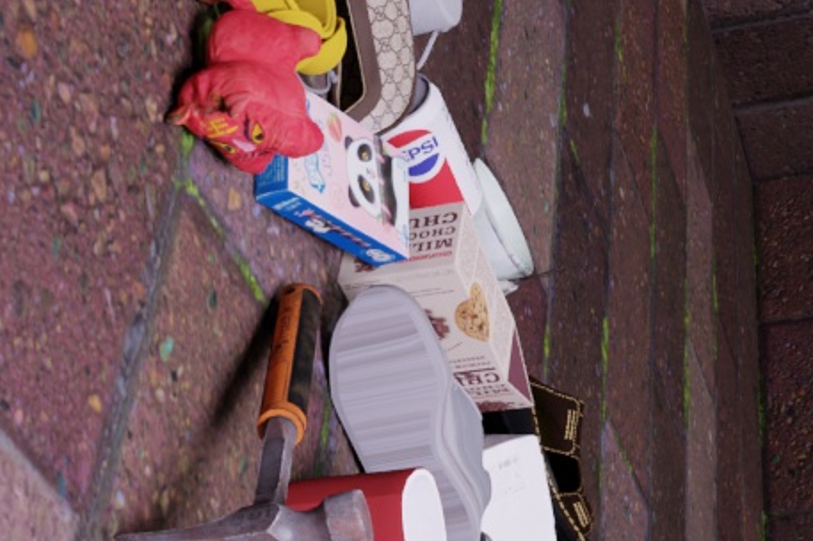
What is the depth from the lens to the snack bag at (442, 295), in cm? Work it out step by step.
Opposite edges: (412, 209), (498, 410)
Real size parallel to the image plane ≈ 17.7 cm
Size in pixels = √((498 − 412)² + (410 − 209)²) = 219 px
Focal length ≈ 1630 px
Distance = focal length × real size / size in pixels = 1630 × 17.7 / 219 = 131.7 cm
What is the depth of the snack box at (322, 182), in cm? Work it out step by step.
Opposite edges: (258, 172), (408, 258)
Real size parallel to the image plane ≈ 12.5 cm
Size in pixels = √((408 − 258)² + (258 − 172)²) = 173 px
Distance = focal length × real size / size in pixels = 1630 × 12.5 / 173 = 117.8 cm
